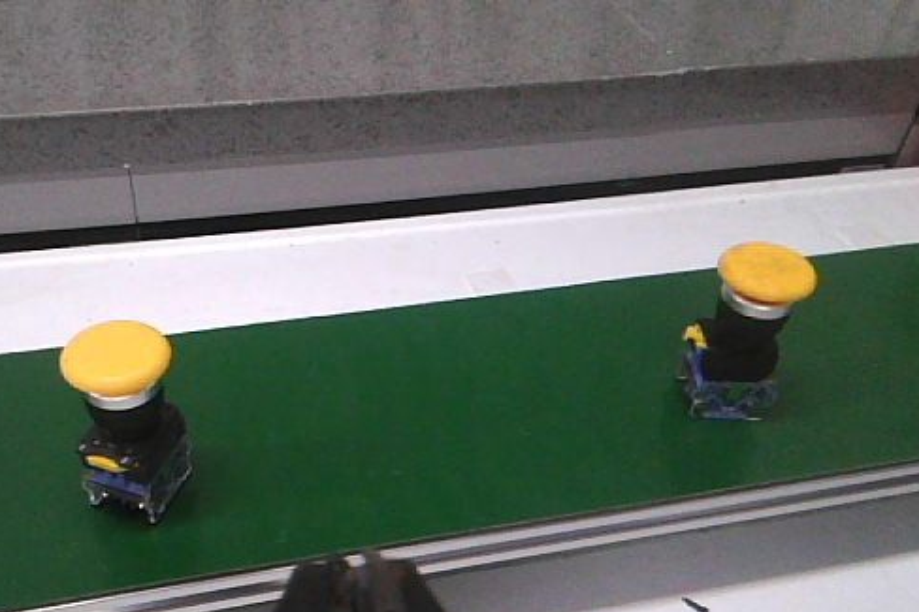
Width of the yellow button at (x=113, y=358) please. (Unit: inches) Just the number. -> 1.5
